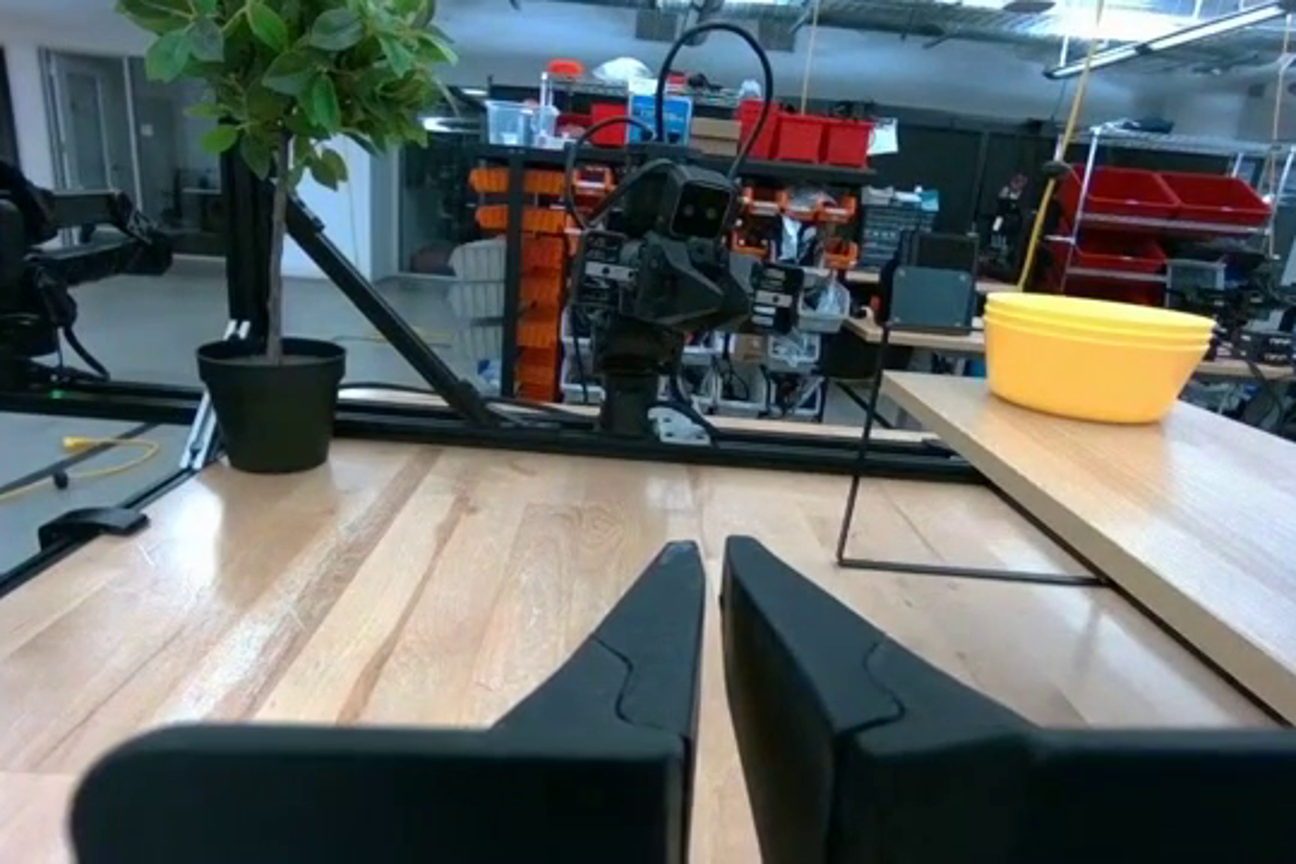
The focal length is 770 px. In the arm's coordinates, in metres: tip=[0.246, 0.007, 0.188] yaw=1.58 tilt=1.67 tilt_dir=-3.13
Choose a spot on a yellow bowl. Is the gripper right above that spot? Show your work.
Yellow bowl: at (1086, 380)
Spot straight below the gripper: below the picture
Offset right in the picture ≈ 0.247 m
Offset up in the picture ≈ 0.319 m
Picture right, in the arm's axes = (cos(yaw), sin(yaw)) = (cos(1.58), sin(1.58)) = (-0.009, 1.000)
Picture up, in the arm's axes = (-sin(yaw), cos(yaw)) = (-1.000, -0.009)
Move = offset right · picture right + offset up · picture up = 0.247 · (-0.009, 1.000) + 0.319 · (-1.000, -0.009) = (-0.321, 0.244) m
Target = tip + move = (0.246, 0.007) + (-0.321, 0.244) = (-0.075, 0.251) m
Length of the move = √((-0.321)² + 0.244²) = 0.403 m
Lined up (within 0.02 m)? 0.403 ≥ 0.02, so no
